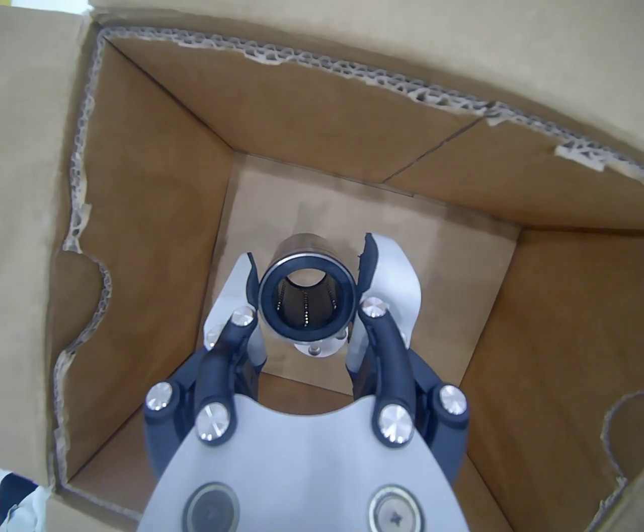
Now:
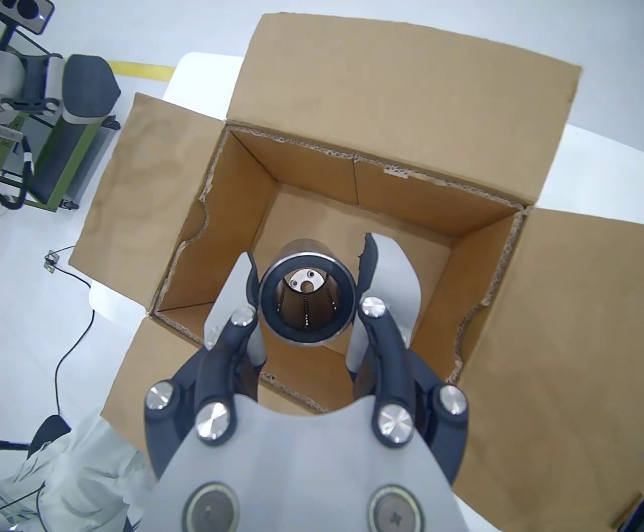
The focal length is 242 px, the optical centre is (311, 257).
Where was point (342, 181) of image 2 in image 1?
[385, 154]
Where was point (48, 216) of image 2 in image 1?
out of view
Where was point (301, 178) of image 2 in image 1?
[287, 146]
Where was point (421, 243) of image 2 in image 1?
[475, 237]
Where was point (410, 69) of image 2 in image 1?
out of view
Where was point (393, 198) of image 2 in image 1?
[476, 183]
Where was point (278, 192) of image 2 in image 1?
[241, 170]
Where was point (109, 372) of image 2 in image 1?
hidden
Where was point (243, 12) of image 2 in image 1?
out of view
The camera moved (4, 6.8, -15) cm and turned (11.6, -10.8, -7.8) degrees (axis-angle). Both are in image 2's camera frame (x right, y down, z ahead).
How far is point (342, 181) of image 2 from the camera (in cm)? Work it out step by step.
Same point in image 1: (385, 154)
Lens distortion: small
Without the rotation = (385, 154) rotated by (-11.6, 10.8, 7.8) degrees = (443, 216)
Parallax in x = 443 - 342 = 101 px
Pixels from centre = 443 - 311 = 132 px
Depth = (focal length * move right - pixels from centre * move ahead) / parallax = (242 * 4 - 132 * (-15)) / 101 = (968 - (-1980)) / 101 = 2948 / 101 = 29.2 cm
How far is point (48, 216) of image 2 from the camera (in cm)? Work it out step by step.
Same point in image 1: out of view, so can't triangulate
Depth by eye: about 147.4 cm
